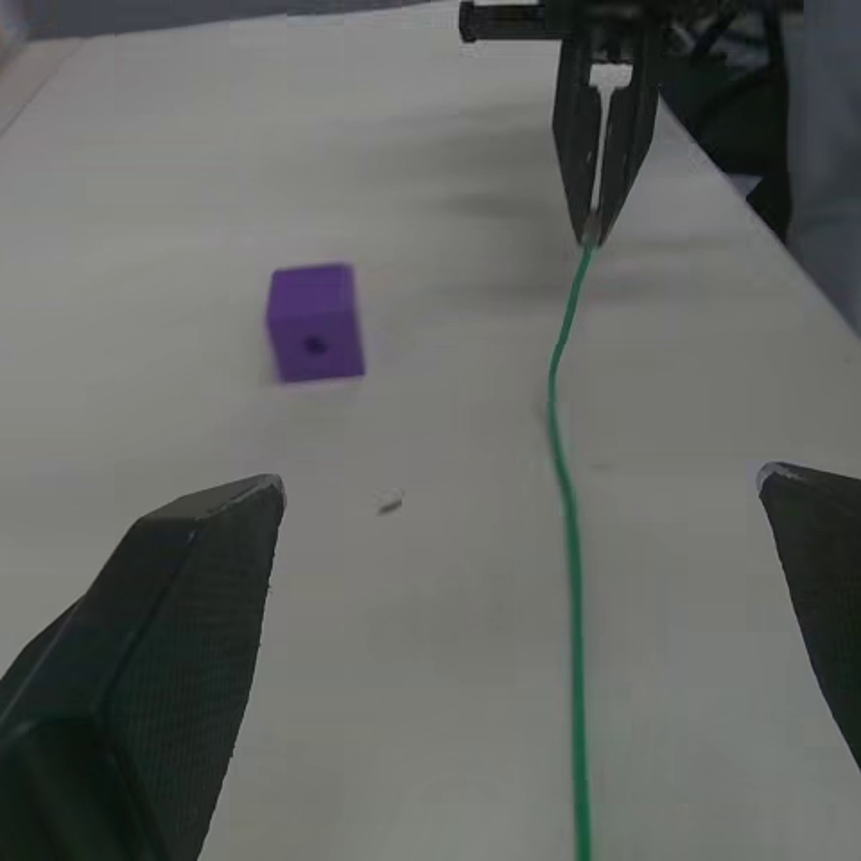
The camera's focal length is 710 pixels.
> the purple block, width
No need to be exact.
About 3 cm
